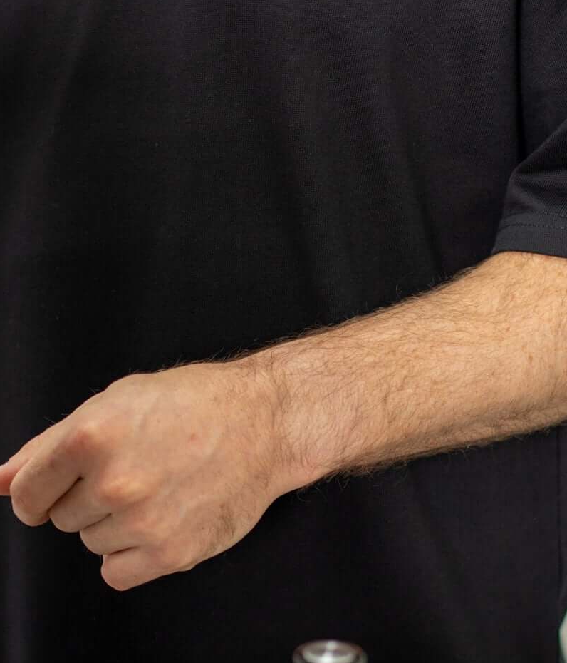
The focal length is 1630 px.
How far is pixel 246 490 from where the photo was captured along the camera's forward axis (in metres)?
1.03

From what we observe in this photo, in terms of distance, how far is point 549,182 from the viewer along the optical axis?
1.12 m

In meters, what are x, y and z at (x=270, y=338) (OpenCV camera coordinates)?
(-0.01, 0.00, 1.20)

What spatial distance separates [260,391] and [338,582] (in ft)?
0.80

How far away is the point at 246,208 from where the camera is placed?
1.18 meters

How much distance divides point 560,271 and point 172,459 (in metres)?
0.31

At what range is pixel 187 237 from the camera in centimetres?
119

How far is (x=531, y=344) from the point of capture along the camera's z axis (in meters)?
1.10

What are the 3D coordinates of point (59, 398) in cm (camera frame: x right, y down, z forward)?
(-17, 5, 124)

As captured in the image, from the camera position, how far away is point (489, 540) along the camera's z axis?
1.24 metres

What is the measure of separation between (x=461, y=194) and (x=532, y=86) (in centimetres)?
9

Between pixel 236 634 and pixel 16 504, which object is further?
pixel 236 634

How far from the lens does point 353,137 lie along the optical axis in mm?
1170

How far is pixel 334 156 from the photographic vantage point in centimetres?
117

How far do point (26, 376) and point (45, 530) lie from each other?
4.7 inches

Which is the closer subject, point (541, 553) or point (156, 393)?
point (156, 393)

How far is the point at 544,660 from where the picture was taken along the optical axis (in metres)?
1.27

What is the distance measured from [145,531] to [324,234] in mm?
307

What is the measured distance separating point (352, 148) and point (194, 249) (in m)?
0.14

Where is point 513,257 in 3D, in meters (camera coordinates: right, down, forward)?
(0.16, -0.05, 1.12)
